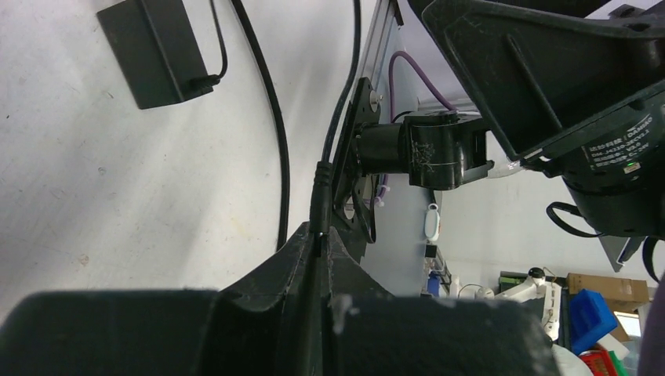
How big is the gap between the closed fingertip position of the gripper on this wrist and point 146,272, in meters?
0.108

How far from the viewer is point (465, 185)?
2452 millimetres

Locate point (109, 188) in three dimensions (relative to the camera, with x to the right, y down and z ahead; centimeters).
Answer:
(-11.1, -0.2, 16.8)

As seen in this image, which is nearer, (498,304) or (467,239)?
(498,304)

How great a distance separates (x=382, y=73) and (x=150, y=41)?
416 mm

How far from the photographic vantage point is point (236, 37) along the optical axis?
24.6 cm

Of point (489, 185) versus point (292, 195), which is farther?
point (489, 185)

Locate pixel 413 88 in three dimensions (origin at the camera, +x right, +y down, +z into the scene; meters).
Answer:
(0.173, -0.215, 0.703)

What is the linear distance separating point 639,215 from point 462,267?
2.204 meters

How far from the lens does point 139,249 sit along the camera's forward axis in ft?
0.601

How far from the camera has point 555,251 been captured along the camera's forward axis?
82.41 inches

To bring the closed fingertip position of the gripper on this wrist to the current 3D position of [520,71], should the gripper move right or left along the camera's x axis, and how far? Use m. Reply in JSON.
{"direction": "right", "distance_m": 0.088}

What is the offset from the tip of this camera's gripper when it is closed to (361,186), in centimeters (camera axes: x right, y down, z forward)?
(4.4, -2.5, 28.7)

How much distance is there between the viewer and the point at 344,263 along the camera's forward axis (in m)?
0.098

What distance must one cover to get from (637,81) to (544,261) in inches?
92.17

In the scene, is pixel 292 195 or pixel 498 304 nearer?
pixel 498 304

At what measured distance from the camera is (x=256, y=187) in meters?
0.269

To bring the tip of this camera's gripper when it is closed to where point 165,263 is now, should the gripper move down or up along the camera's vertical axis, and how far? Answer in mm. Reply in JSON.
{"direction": "down", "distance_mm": 25}

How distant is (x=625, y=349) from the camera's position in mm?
1716

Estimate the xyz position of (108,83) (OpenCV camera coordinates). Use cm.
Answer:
(-11.1, -5.4, 16.7)

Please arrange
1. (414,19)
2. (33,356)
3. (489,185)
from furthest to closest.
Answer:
(489,185)
(414,19)
(33,356)

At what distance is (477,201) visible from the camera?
2.378 metres

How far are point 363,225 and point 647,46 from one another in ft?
0.989

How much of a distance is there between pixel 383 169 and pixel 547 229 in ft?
7.301

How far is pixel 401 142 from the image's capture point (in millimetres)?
383

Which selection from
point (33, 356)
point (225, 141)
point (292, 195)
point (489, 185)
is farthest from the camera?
point (489, 185)

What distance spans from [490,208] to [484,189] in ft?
0.505
